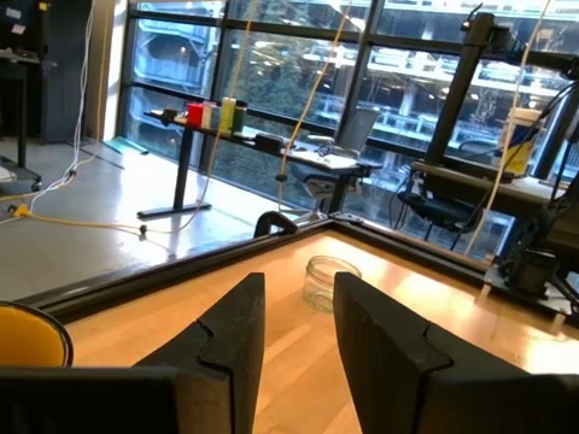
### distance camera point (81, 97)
409.2cm.

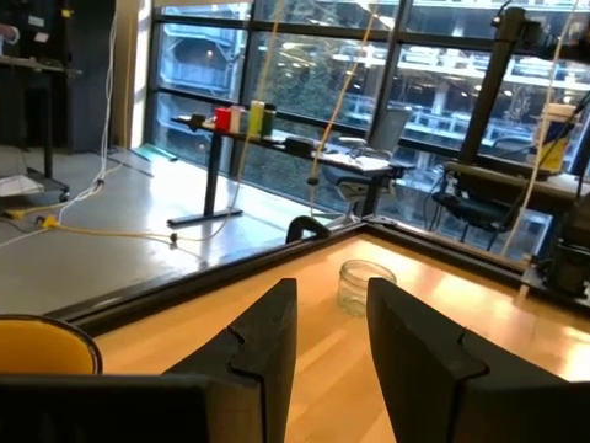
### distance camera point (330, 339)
44.6cm.

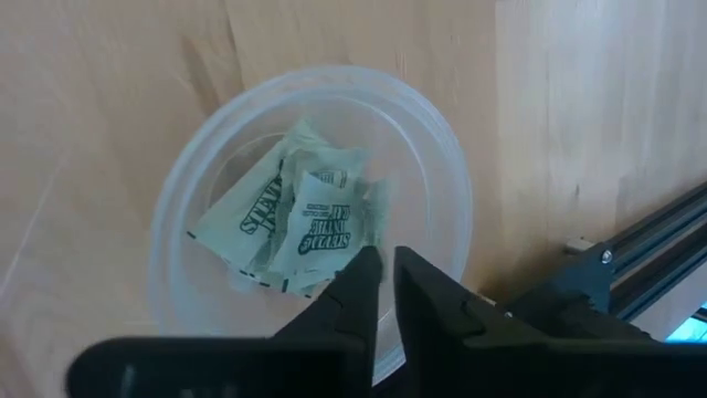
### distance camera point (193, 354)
3.4cm.

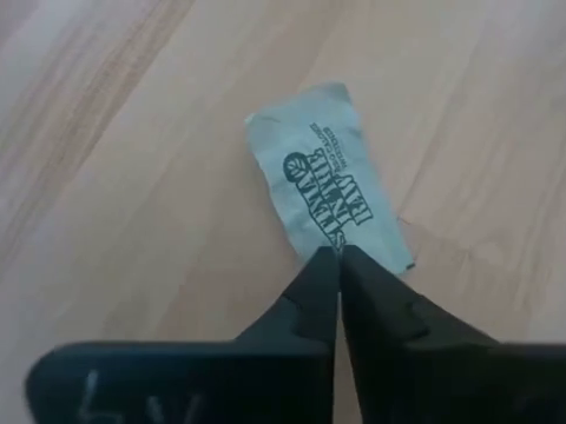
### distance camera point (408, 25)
11.3cm.

